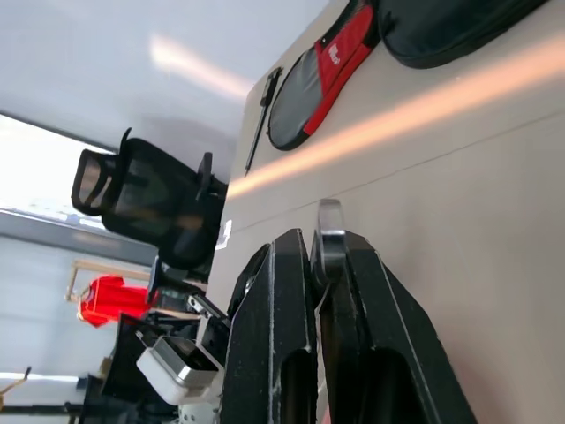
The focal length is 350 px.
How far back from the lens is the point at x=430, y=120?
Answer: It's roughly 0.337 meters from the lens.
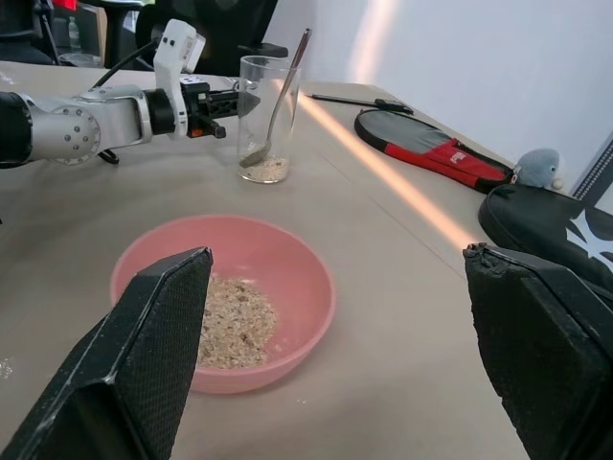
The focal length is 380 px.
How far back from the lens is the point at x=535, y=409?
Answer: It's roughly 0.069 meters from the lens.
